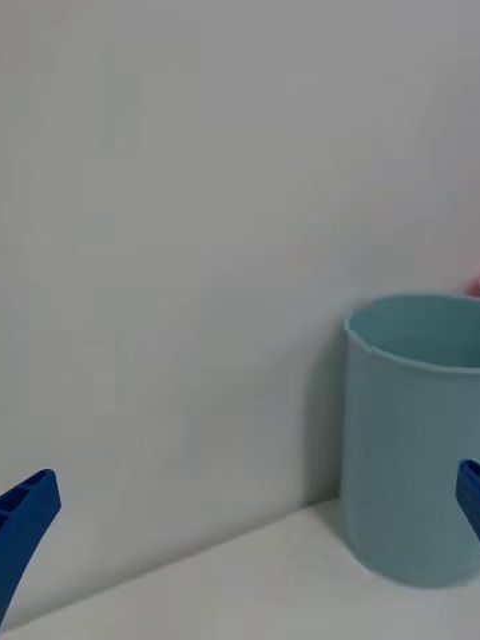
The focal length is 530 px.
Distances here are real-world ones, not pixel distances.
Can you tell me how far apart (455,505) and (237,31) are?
15.81 inches

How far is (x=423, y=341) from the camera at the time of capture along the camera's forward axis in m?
0.50

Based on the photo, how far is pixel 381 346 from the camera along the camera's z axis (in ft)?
1.63

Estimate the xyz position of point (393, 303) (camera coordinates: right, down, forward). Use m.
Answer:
(0.146, -0.015, 0.493)

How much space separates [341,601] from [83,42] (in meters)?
0.46

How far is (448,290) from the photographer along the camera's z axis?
1.785 feet

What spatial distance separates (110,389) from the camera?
419 mm

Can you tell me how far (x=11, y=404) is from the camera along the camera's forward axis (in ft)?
1.27

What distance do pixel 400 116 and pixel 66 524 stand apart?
44.7 cm

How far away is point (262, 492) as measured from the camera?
0.53m

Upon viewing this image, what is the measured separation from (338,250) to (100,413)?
0.25 m

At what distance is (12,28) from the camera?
0.32 meters

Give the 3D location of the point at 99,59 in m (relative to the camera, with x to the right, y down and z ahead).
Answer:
(-0.089, -0.166, 0.341)

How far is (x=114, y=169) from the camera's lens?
1.199 ft

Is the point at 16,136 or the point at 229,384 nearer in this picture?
the point at 16,136

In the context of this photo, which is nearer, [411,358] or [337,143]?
[337,143]

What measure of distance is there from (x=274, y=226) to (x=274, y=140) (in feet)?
0.22

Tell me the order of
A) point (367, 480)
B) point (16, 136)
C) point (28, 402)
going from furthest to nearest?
point (367, 480) → point (28, 402) → point (16, 136)

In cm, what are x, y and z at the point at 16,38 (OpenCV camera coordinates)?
(-13.2, -16.7, 31.9)

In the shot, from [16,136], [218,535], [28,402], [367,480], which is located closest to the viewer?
[16,136]

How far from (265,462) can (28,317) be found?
267 mm

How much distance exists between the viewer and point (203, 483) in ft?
1.62

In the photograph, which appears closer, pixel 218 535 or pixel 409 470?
pixel 409 470
